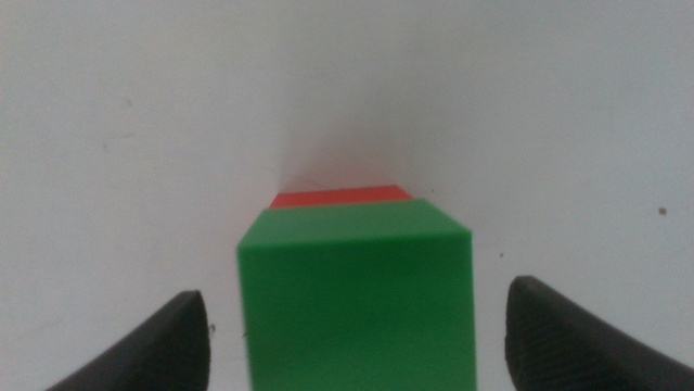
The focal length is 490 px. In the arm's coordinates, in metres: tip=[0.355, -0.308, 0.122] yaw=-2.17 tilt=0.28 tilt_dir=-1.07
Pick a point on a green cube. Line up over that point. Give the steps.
Green cube: at (358, 293)
Spot straight below the gripper: (362, 323)
Error right in the picture ~ -0.001 m
Error up in the picture ~ 0.007 m
Picture right, in the arm's axes = (cos(yaw), sin(yaw)) = (cos(-2.17), sin(-2.17)) = (-0.564, -0.826)
Picture up, in the arm's axes = (-sin(yaw), cos(yaw)) = (0.826, -0.564)
Move = error right * picture right + error up * picture up = -0.001 * (-0.564, -0.826) + 0.007 * (0.826, -0.564) = (0.006, -0.003) m
Target = tip + move = (0.355, -0.308) + (0.006, -0.003) = (0.361, -0.311) m
Distance to move = sqrt(0.006**2 + (-0.003)**2) = 0.007 m
Lined up to begin with (within 0.02 m)? 0.007 < 0.02, so yes
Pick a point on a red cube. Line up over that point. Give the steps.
Red cube: at (338, 196)
Spot straight below the gripper: (362, 323)
Error right in the picture ~ 0.002 m
Error up in the picture ~ 0.023 m
Picture right, in the arm's axes = (cos(yaw), sin(yaw)) = (cos(-2.17), sin(-2.17)) = (-0.564, -0.826)
Picture up, in the arm's axes = (-sin(yaw), cos(yaw)) = (0.826, -0.564)
Move = error right * picture right + error up * picture up = 0.002 * (-0.564, -0.826) + 0.023 * (0.826, -0.564) = (0.018, -0.015) m
Target = tip + move = (0.355, -0.308) + (0.018, -0.015) = (0.373, -0.323) m
Distance to move = sqrt(0.018**2 + (-0.015)**2) = 0.023 m
Lined up to begin with (within 0.02 m)? 0.023 >= 0.02, so no
